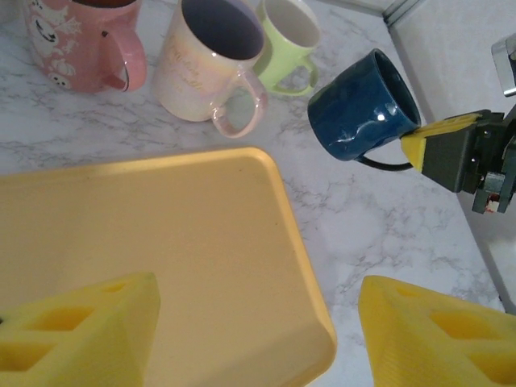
| finger alignment to the green mug at (289,22) | right 3.2 cm, up 6.4 cm |
| in-plane offset from the tool axis to the pale pink mug at (183,89) | left 7.9 cm, up 0.7 cm |
| remaining stroke from the fingertips to the green mug at (289,22) | 37.4 cm |
| forward reach from fingertips to the pale pink mug at (183,89) | 25.6 cm |
| fingertip-to-glossy dark blue ceramic mug at (366,109) lateral offset | right 9.6 cm |
| lateral correction for the yellow plastic tray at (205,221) | left |
| end effector advance needed to reach the glossy dark blue ceramic mug at (366,109) | 22.5 cm |
